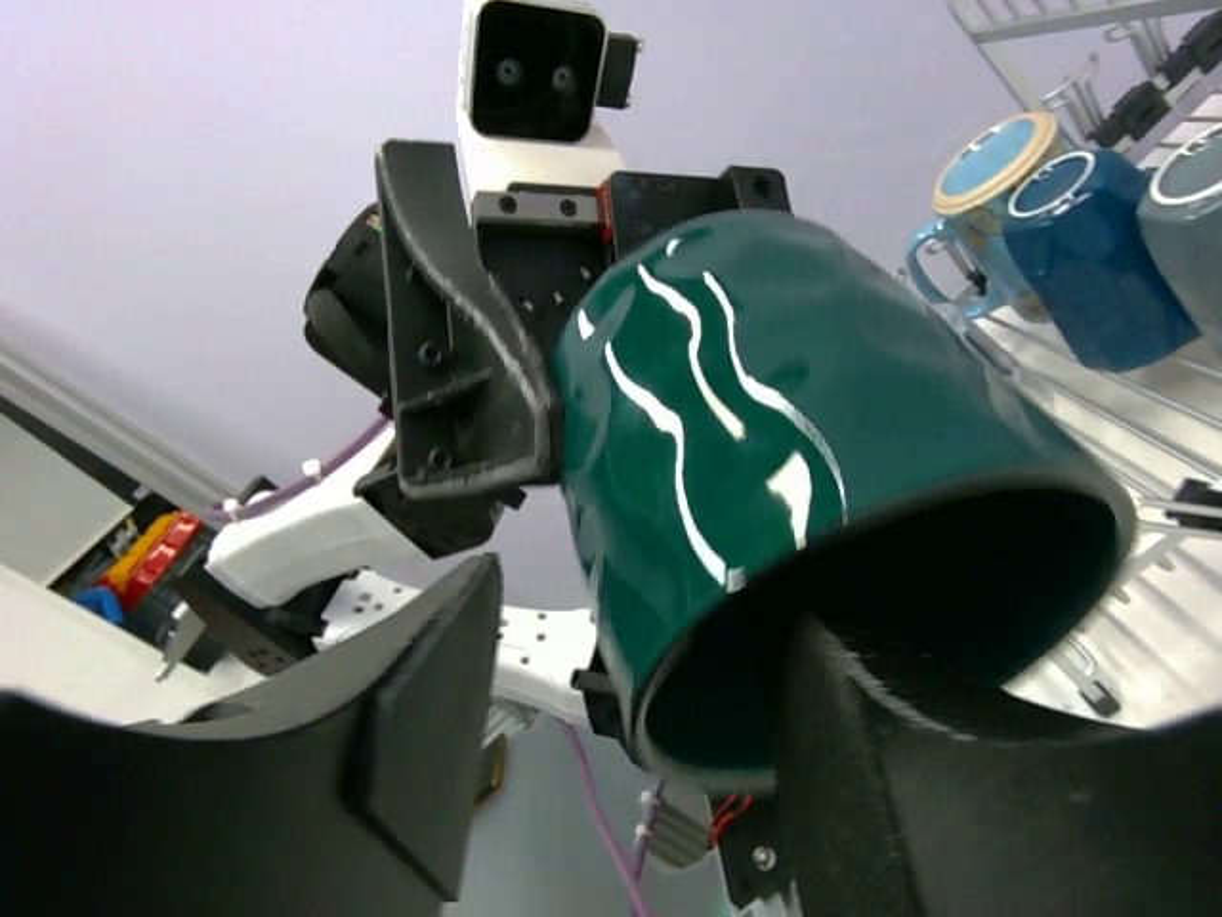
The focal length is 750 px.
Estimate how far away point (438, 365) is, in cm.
20.4
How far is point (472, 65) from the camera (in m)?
0.23
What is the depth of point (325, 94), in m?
0.59
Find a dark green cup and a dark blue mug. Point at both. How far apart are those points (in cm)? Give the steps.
Dark green cup: pixel (791, 447), depth ≈ 10.6 cm
Dark blue mug: pixel (1075, 243), depth ≈ 39.1 cm
Difference in the image plane ≈ 24.3 cm
Depth difference = 39.1 - 10.6 = 28.5 cm
Distance = √(difference in the image plane² + depth difference²) = √(24.3² + 28.5²) = 37.5 cm
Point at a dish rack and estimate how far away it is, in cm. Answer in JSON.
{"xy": [1138, 663], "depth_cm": 37.4}
